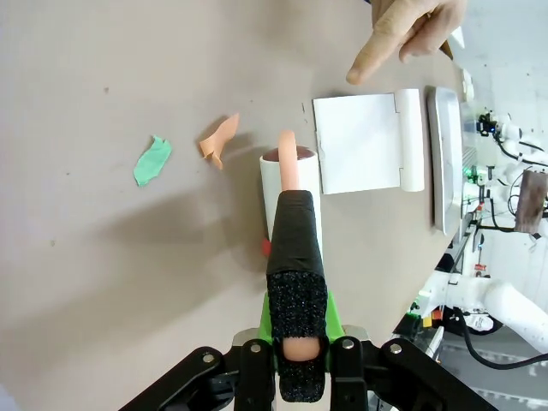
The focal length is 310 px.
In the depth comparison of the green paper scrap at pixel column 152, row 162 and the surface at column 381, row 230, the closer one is the green paper scrap at pixel column 152, row 162.
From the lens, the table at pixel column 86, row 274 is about 164 mm away.
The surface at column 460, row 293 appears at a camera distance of 858 mm.
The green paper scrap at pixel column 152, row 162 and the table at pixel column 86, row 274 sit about 84 mm from each other.
